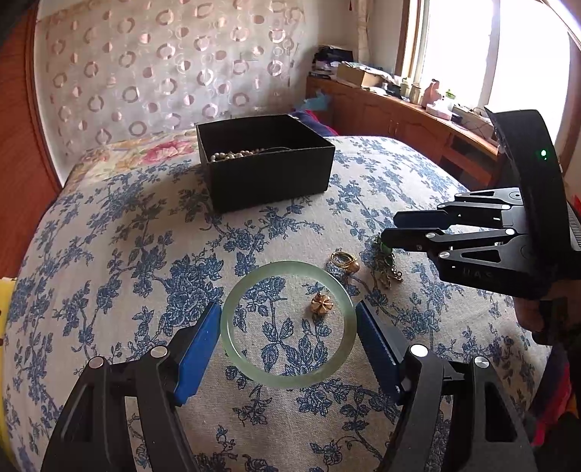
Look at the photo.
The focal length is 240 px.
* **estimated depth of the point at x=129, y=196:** 0.237 metres
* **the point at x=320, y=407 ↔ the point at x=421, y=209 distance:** 0.248 metres
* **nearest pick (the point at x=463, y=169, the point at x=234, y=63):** the point at x=463, y=169
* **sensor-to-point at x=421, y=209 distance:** 0.258 metres
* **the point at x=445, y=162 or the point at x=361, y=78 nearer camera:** the point at x=445, y=162
